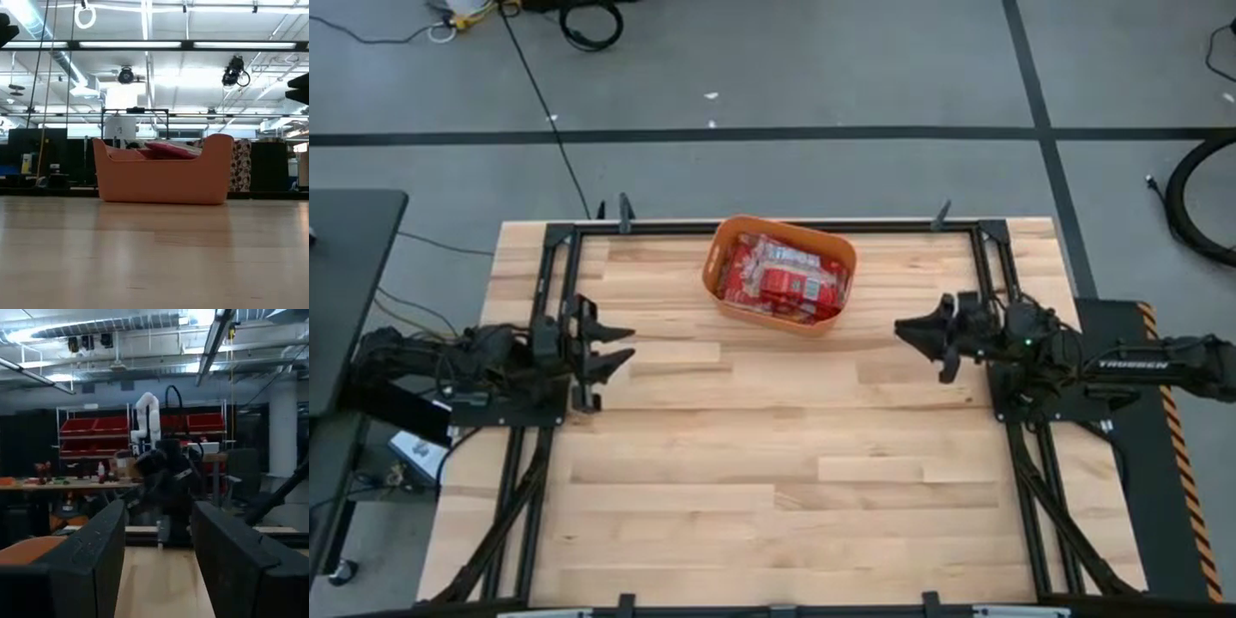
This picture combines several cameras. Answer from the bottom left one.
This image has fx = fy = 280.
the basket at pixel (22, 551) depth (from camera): 17.9 inches.
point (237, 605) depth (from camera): 2.8 inches.
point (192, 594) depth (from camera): 20.4 inches.
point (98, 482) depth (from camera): 125.9 inches.
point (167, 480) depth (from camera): 22.9 inches.
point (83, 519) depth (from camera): 114.1 inches.
